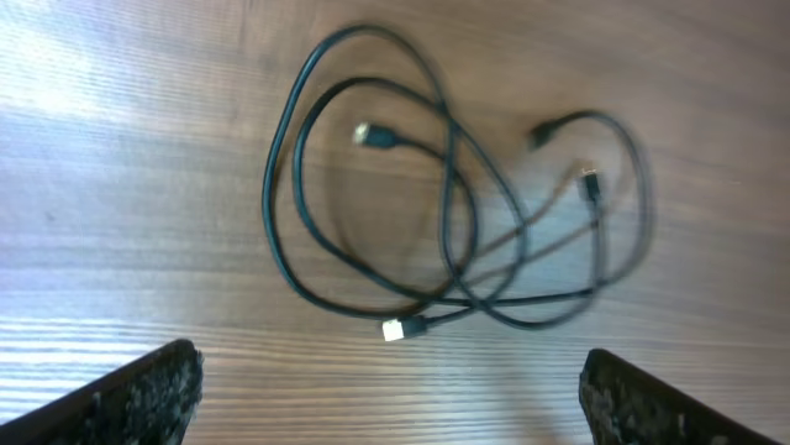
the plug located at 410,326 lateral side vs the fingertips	Right.
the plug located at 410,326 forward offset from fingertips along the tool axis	0.16 metres.
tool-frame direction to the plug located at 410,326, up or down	Down.
